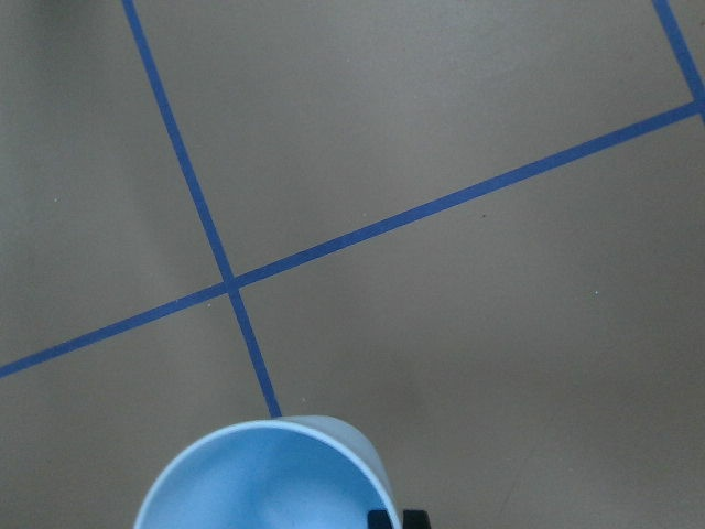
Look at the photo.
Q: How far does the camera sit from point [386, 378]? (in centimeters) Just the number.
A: 41.3
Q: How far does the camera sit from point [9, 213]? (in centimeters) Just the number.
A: 47.4
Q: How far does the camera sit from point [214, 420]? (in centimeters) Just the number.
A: 43.9
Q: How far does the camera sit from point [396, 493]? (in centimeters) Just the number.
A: 41.2
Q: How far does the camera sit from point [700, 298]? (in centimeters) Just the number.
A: 37.1
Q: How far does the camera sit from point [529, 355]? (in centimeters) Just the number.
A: 39.3
